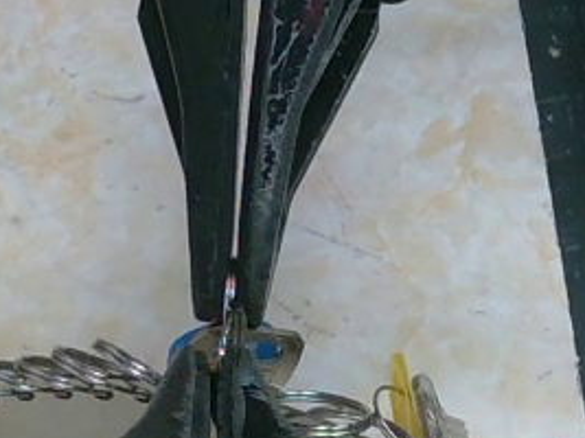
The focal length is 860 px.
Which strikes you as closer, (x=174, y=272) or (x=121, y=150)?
(x=174, y=272)

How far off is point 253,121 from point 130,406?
0.06m

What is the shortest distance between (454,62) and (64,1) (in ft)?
0.69

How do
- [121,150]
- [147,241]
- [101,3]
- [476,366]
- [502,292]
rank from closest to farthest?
[476,366]
[502,292]
[147,241]
[121,150]
[101,3]

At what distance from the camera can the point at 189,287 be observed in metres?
0.32

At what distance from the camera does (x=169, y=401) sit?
0.12 m

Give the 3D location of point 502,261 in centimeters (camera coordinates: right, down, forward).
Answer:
(7.8, 1.6, 32.8)

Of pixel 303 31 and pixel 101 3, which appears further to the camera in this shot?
pixel 101 3

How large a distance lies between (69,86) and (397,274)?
19.0cm

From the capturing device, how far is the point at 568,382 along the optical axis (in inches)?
11.50

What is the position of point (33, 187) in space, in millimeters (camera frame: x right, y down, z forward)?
(-112, -14, 365)

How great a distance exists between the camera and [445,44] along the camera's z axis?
417mm

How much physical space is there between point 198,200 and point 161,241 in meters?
0.20

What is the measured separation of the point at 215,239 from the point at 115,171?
0.23m

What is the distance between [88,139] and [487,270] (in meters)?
0.18

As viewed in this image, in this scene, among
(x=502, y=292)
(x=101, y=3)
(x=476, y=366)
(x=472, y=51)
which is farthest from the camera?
(x=101, y=3)

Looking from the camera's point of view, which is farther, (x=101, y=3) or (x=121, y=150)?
(x=101, y=3)

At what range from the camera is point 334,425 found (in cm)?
15.9

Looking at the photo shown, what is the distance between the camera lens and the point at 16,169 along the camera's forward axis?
37.2 cm

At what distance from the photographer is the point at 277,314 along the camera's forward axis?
31.4 cm

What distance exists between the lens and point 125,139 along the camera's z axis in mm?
382

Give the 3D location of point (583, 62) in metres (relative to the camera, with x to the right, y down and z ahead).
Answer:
(0.139, -0.075, 0.428)

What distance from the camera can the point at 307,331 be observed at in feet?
1.01
